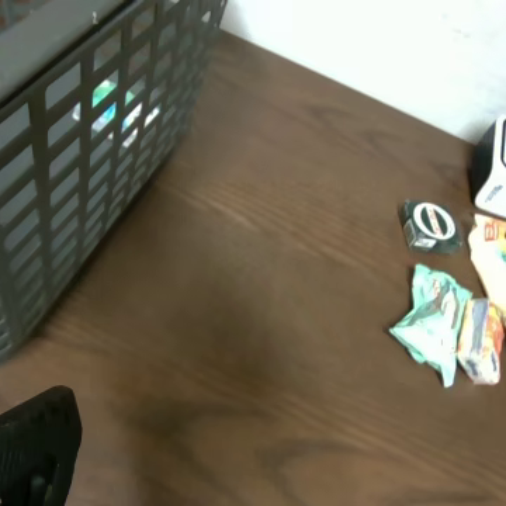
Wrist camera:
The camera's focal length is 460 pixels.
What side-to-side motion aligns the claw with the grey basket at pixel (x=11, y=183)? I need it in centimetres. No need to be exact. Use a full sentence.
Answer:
Taken left-right from the claw, the grey basket at pixel (x=11, y=183) is located 12 centimeters left.
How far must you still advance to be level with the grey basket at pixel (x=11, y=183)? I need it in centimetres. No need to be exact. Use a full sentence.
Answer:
Moving straight along its axis, the tool tip reaches the level of the grey basket at pixel (x=11, y=183) after 12 centimeters.
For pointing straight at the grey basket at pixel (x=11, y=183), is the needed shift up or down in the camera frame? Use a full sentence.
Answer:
For the fingers to point right at the grey basket at pixel (x=11, y=183), the wrist-cam view says move up.
